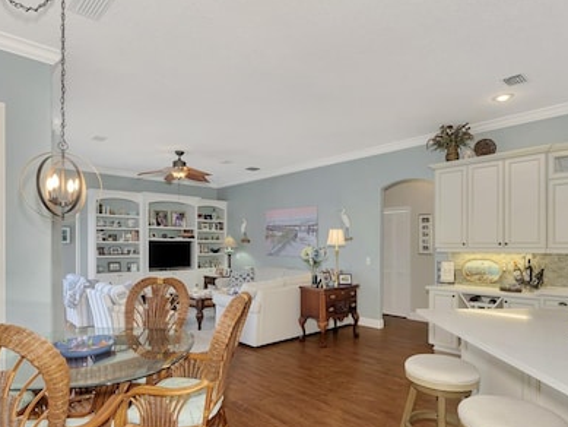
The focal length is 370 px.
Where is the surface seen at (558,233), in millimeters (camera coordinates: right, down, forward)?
(2915, 230, 4050)

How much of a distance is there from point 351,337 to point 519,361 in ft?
13.4

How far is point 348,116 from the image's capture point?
462cm

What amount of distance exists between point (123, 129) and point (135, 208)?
330 cm

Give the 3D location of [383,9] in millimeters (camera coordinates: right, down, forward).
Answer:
(633, -1303, 2533)

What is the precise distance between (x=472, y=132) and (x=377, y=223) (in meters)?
1.87

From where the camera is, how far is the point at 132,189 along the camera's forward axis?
26.6ft

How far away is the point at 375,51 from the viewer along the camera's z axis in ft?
10.1

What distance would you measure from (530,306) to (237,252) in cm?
620

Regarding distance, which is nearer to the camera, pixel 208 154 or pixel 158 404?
pixel 158 404

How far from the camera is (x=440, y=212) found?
16.2 ft

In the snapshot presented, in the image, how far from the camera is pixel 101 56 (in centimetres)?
309

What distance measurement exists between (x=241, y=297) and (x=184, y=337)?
82 cm

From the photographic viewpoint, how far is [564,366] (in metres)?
1.47

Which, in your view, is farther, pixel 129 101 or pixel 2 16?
pixel 129 101

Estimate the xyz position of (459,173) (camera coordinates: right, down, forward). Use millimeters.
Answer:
(2189, -481, 4793)

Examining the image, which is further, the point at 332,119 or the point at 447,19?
the point at 332,119

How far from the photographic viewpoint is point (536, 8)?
2.54m

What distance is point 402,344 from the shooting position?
5.05 meters

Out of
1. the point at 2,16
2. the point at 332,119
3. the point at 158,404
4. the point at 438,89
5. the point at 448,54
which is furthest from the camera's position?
the point at 332,119

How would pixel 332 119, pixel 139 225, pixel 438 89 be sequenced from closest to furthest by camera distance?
pixel 438 89, pixel 332 119, pixel 139 225

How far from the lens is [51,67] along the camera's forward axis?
10.0 feet

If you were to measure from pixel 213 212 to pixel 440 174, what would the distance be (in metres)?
5.75
